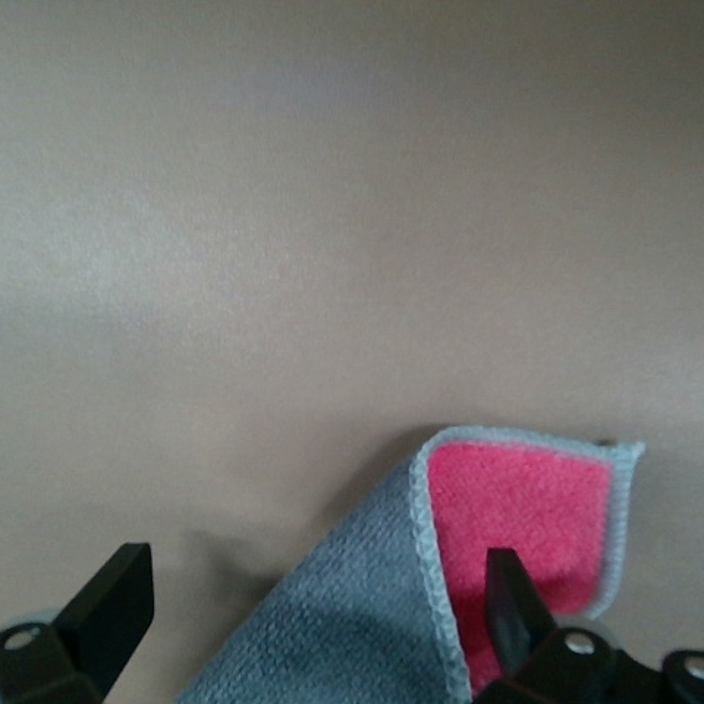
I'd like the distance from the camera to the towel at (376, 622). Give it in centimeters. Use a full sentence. The picture puts the towel at a depth of 15.1 cm.
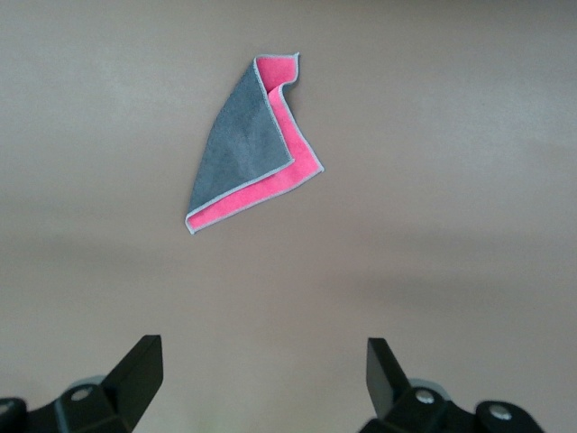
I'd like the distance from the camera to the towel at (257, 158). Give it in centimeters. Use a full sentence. The picture puts the towel at a depth of 53.5 cm.
